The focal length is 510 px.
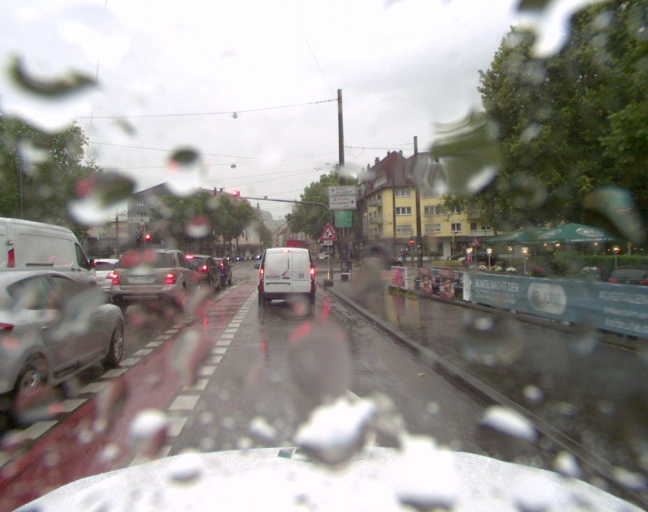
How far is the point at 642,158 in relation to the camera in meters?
11.4

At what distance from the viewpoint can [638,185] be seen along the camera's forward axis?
31937 millimetres

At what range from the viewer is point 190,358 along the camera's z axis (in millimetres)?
7565

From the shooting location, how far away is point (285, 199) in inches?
1281

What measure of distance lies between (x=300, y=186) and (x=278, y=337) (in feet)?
61.9

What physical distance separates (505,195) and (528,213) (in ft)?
6.21

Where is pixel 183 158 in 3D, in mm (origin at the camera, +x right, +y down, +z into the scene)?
(-9767, -6607, 34888)

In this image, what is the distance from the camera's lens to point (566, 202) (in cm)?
3337

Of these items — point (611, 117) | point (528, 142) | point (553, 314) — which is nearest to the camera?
point (553, 314)

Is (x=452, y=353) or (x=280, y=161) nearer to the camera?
(x=452, y=353)

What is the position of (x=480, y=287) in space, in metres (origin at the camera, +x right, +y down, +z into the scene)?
(3.77, 0.75, 12.47)

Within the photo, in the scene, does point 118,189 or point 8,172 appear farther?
point 8,172

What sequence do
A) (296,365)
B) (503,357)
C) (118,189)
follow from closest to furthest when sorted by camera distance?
1. (503,357)
2. (296,365)
3. (118,189)

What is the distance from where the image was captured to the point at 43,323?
4.84m

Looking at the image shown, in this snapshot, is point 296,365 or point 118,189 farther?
point 118,189

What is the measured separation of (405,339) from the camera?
8.80 m

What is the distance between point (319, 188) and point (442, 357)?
25960mm

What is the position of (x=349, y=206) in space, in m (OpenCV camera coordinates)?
(1.57, -3.12, 32.49)

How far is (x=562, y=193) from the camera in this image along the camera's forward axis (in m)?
32.2

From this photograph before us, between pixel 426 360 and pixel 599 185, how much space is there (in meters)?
28.8

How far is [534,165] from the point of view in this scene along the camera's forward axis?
109ft

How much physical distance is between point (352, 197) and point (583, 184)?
13716 millimetres

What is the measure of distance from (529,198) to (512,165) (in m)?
2.96
